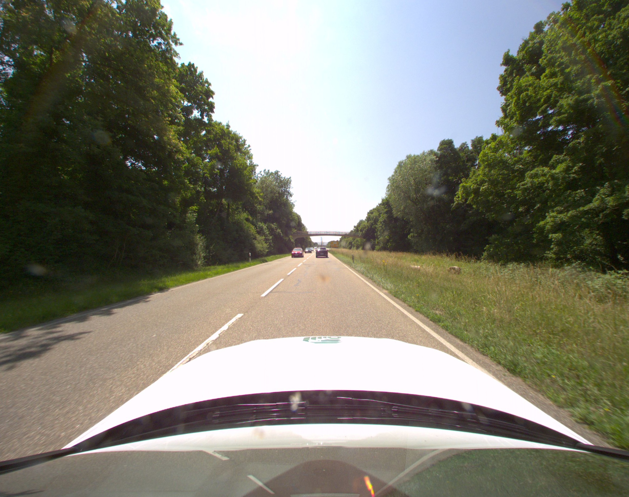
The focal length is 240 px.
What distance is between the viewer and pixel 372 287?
8.61 meters

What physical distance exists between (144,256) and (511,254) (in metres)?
23.9

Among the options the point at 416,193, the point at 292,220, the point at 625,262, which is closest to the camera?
the point at 625,262

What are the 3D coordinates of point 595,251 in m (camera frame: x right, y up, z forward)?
(19.12, -0.31, 16.27)

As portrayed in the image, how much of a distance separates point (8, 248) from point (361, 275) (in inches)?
531

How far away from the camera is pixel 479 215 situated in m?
27.4

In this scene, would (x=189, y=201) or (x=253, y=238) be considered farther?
(x=253, y=238)

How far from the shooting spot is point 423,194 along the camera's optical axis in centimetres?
2942

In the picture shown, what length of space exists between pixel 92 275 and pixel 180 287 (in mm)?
5425

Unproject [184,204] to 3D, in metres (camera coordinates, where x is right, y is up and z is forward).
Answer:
(-13.11, 4.04, 22.88)

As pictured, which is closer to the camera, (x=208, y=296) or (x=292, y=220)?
(x=208, y=296)

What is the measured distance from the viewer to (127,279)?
11744 mm

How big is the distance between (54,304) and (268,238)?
3575 centimetres

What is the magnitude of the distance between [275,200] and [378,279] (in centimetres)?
4596

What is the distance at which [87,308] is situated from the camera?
594 cm

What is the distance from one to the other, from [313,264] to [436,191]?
18.7 metres

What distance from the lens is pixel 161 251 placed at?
1586 centimetres

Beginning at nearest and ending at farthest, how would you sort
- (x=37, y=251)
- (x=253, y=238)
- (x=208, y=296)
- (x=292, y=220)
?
(x=208, y=296) < (x=37, y=251) < (x=253, y=238) < (x=292, y=220)

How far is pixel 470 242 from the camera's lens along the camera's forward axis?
94.7ft

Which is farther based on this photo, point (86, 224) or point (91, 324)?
point (86, 224)

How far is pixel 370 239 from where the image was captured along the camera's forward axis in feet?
244

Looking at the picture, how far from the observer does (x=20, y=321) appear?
471 centimetres

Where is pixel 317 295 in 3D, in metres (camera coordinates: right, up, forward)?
(-0.04, -1.51, 7.38)
